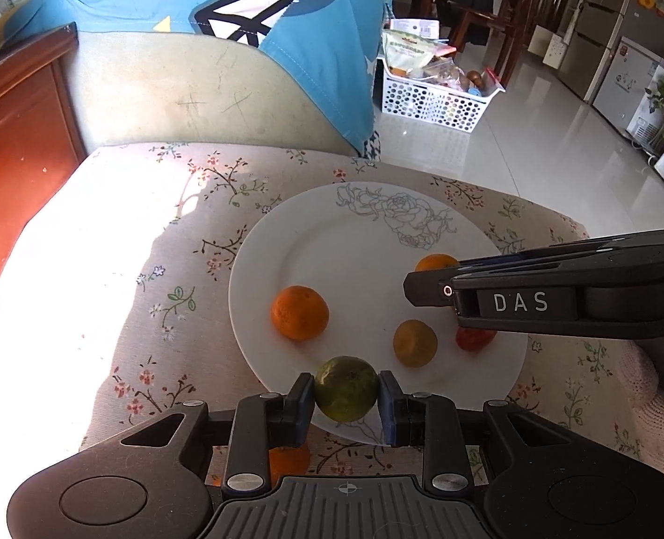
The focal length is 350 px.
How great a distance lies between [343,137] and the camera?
0.32 m

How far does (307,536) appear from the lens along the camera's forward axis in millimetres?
45

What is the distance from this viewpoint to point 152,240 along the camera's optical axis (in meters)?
0.25

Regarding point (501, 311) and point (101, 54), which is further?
point (101, 54)

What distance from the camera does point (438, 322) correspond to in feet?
0.73

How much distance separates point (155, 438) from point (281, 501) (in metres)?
0.05

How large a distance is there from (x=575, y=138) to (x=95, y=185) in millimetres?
1983

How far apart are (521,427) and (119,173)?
0.36 m

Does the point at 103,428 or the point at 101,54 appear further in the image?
the point at 101,54

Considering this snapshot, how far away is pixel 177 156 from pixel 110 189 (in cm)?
7.3

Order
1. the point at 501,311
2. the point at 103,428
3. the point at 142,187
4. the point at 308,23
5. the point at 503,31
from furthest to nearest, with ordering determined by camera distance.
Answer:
the point at 503,31
the point at 142,187
the point at 308,23
the point at 103,428
the point at 501,311

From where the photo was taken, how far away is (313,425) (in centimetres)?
18.0

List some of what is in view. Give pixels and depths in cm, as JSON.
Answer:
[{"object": "red fruit", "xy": [473, 339], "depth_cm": 20.1}, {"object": "cushion", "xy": [128, 273], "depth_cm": 22.7}, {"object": "yellow fruit", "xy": [415, 343], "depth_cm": 18.9}, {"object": "green fruit", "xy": [347, 387], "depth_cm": 12.8}, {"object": "white plate", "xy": [329, 254], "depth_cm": 24.7}]

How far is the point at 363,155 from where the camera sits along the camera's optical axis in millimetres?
352

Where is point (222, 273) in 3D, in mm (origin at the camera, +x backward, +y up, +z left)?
(-235, -2, 76)

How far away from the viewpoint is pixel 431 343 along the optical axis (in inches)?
7.50

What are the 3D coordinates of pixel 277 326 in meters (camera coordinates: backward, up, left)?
(-0.194, -0.032, 0.031)

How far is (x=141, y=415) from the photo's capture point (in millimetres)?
170
